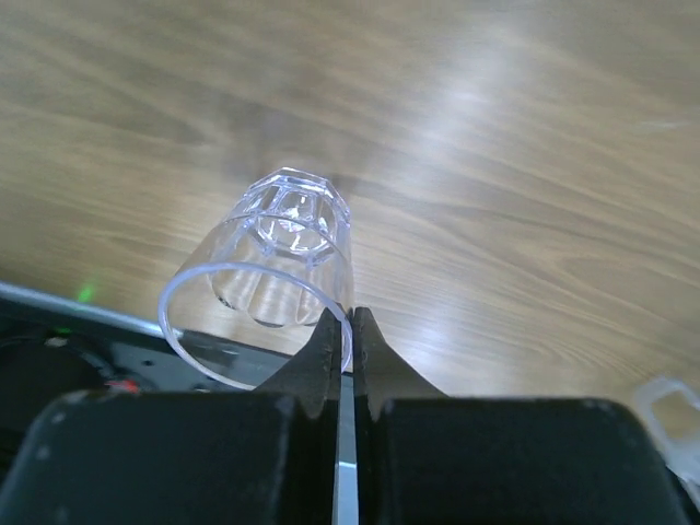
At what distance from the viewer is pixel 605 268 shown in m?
0.23

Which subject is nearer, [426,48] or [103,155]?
[426,48]

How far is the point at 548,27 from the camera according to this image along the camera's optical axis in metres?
0.15

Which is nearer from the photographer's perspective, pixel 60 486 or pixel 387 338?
pixel 60 486

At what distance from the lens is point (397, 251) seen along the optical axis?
221 millimetres

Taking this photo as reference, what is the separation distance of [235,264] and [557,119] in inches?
5.62

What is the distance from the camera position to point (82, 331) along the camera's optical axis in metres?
0.25

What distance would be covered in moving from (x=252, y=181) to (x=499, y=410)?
175 mm

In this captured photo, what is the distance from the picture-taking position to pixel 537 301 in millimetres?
250

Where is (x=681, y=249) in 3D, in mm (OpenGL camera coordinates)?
(177, 6, -226)

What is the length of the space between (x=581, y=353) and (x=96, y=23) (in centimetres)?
31.6

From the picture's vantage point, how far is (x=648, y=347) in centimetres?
28.2

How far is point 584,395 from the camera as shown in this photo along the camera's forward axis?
0.32m

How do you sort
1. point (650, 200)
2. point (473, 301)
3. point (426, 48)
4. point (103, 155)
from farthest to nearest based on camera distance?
point (473, 301)
point (650, 200)
point (103, 155)
point (426, 48)

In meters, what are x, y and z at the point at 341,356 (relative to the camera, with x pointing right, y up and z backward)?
(-0.003, -0.022, -0.098)

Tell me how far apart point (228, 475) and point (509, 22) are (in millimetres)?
171

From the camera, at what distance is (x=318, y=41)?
0.507ft

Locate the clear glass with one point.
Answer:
[273,257]
